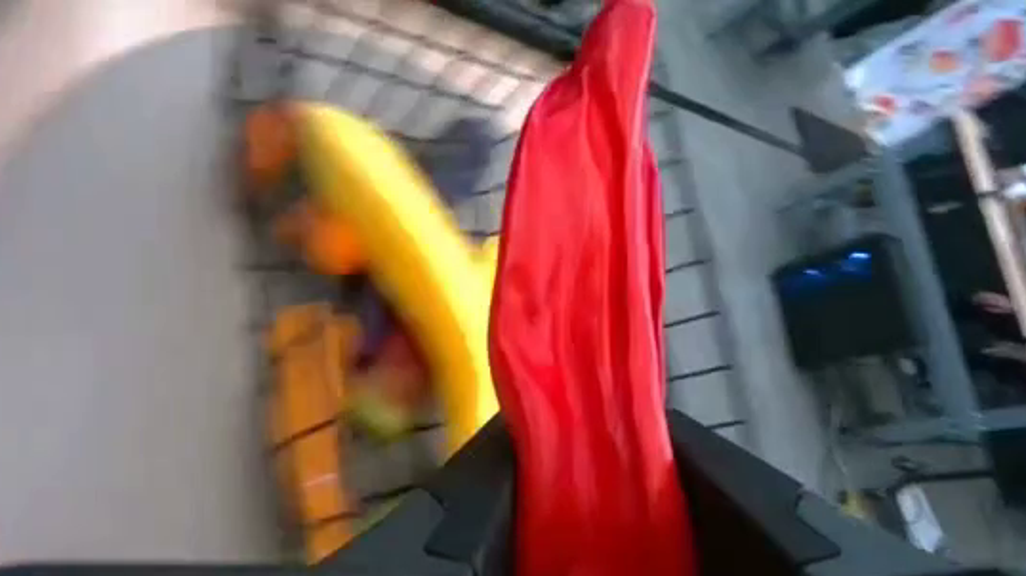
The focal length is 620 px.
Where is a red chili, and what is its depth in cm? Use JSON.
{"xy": [582, 287], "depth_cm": 8.9}
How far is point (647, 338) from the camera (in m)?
0.09
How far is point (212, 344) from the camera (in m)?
0.27
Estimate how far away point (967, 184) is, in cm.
219.4
